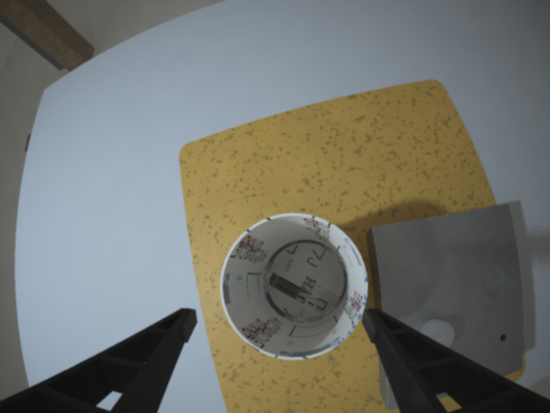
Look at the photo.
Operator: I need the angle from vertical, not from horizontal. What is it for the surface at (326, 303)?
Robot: 89 deg.
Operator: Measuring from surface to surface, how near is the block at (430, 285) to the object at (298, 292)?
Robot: 0.02 m.
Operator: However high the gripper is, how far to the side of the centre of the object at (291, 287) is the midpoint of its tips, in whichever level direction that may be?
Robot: 0.01 m.
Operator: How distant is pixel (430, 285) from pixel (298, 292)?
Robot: 0.13 m.
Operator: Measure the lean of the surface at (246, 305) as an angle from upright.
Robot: 2 deg.
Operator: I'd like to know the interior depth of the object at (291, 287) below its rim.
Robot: 0.12 m.
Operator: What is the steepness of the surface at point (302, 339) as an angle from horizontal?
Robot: 88 deg.
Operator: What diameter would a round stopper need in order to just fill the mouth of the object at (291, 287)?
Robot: 0.09 m.
